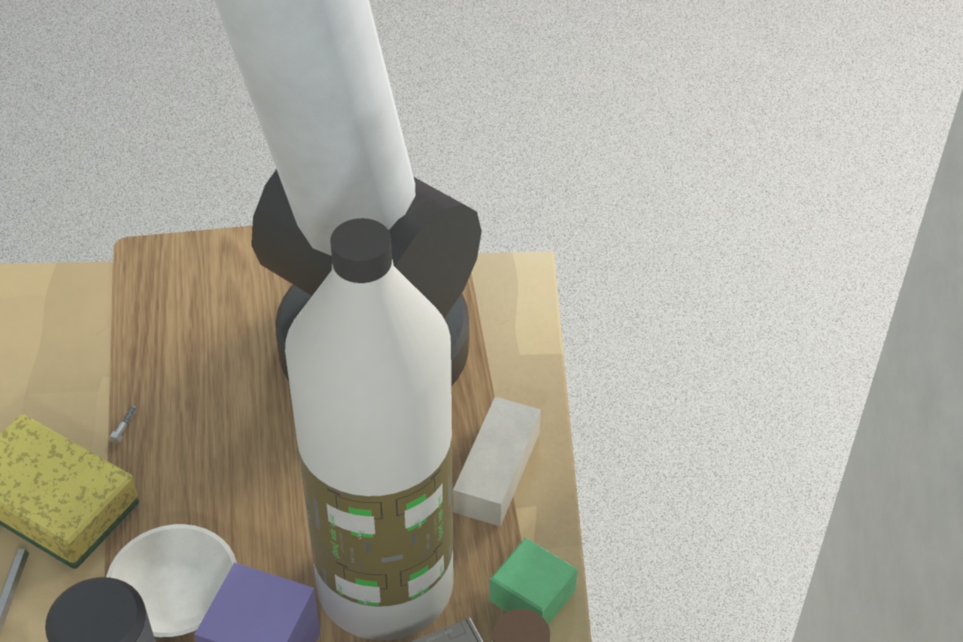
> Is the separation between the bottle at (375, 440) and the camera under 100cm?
Yes
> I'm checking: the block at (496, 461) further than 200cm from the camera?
No
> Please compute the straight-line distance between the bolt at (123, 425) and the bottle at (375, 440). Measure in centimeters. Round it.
32cm
